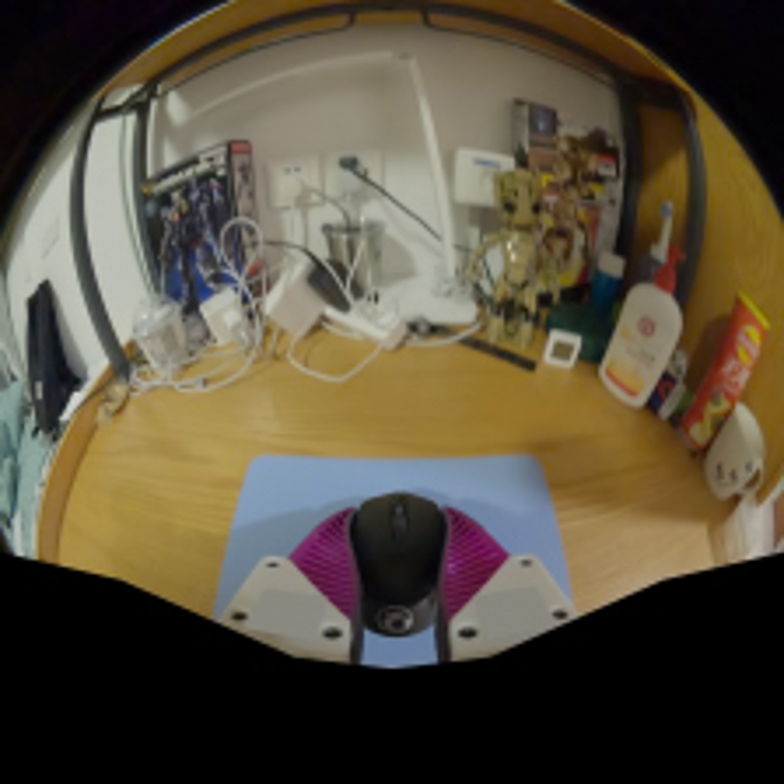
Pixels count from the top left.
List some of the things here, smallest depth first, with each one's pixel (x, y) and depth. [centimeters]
blue mouse pad: [285, 498]; 23.3 cm
blue model kit box: [187, 208]; 31.6 cm
small white square device: [474, 169]; 33.5 cm
small white square device: [561, 348]; 34.0 cm
white power strip: [386, 330]; 35.5 cm
gold robot figurine: [516, 292]; 36.3 cm
white power adapter: [292, 302]; 36.6 cm
white power adapter: [225, 316]; 37.9 cm

